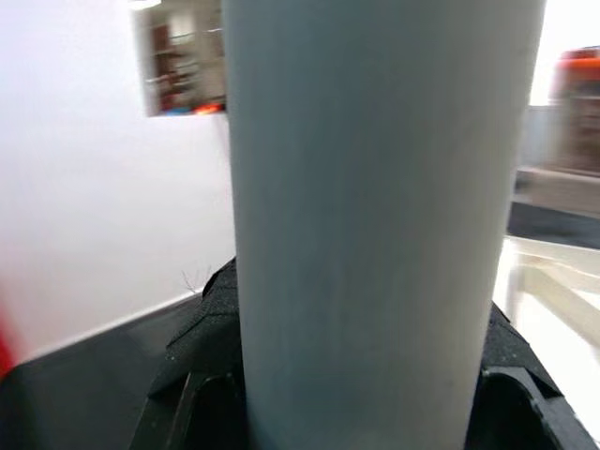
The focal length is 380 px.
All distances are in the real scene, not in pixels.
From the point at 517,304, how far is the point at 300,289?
0.36m

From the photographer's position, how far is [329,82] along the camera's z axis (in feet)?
0.15

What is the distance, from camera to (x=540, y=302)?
0.34 meters

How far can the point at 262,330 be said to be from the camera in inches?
2.15

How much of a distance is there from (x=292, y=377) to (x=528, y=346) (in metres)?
0.04

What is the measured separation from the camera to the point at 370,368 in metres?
0.05

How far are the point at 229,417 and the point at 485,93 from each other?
62 millimetres

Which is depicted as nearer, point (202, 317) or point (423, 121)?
point (423, 121)

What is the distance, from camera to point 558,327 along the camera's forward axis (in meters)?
0.31

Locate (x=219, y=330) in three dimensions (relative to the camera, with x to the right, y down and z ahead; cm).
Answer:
(-1.4, 1.9, 6.6)

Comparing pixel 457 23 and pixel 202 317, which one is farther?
pixel 202 317

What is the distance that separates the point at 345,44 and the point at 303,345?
0.131ft

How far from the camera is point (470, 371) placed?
57mm

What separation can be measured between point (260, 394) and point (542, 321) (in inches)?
13.46

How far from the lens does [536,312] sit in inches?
12.93

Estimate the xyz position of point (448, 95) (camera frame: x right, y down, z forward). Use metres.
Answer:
(0.020, -0.016, 0.048)

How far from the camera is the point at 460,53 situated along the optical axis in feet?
0.15

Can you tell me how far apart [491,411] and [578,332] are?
318 millimetres

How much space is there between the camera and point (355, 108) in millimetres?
47

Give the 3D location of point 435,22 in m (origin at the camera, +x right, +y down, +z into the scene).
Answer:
(0.016, -0.024, 0.044)
